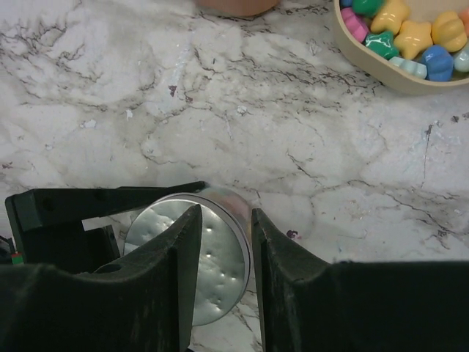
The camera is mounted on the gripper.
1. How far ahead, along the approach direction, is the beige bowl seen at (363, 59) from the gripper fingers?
Roughly 85 mm.
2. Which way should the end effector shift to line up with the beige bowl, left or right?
Right for the beige bowl.
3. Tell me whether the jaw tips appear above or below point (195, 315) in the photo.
In the photo, the jaw tips are above point (195, 315).
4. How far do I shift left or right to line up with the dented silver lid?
About 1 mm to the left.
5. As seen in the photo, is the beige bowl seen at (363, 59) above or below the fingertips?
The beige bowl seen at (363, 59) appears above the fingertips in the photo.
